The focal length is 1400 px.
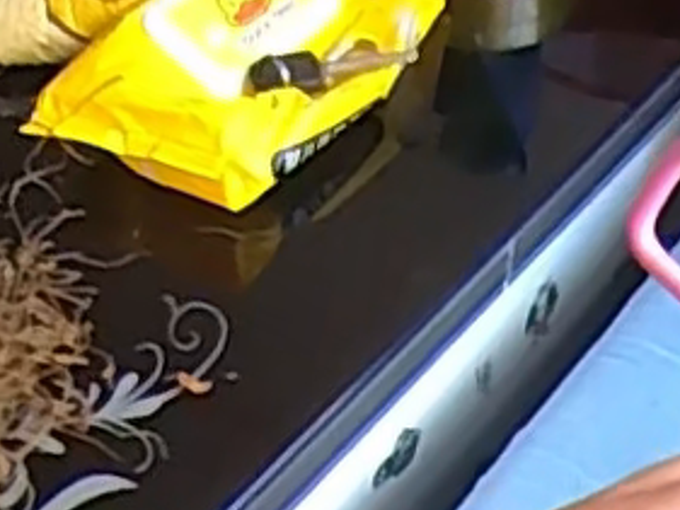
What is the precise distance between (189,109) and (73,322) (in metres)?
0.105

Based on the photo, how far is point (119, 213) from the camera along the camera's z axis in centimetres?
64.3

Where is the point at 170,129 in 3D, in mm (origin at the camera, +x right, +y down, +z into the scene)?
(-74, -55, 614)

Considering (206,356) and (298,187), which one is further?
(298,187)

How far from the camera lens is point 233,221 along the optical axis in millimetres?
633

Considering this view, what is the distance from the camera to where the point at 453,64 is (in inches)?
30.26

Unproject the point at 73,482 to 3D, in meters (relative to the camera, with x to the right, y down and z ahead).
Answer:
(-0.103, 0.088, 0.541)

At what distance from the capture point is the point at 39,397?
1.858 ft

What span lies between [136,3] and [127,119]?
3.41 inches

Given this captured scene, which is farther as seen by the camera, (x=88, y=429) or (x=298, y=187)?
(x=298, y=187)

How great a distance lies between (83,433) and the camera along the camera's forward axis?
0.556m

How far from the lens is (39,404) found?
22.23 inches

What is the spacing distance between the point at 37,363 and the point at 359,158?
0.192 metres

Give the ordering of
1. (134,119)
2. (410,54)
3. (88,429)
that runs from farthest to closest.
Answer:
(410,54), (134,119), (88,429)

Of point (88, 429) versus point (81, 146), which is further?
point (81, 146)

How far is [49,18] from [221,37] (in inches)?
3.72

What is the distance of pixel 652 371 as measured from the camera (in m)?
0.627

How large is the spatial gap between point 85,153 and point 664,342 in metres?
0.278

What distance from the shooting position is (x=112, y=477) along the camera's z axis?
54.1 cm

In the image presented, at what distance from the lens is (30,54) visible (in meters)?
0.704

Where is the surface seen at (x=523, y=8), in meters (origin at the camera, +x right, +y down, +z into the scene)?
(0.102, -0.137, 0.782)

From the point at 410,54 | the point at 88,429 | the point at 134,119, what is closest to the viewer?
the point at 88,429

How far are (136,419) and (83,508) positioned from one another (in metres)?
0.045
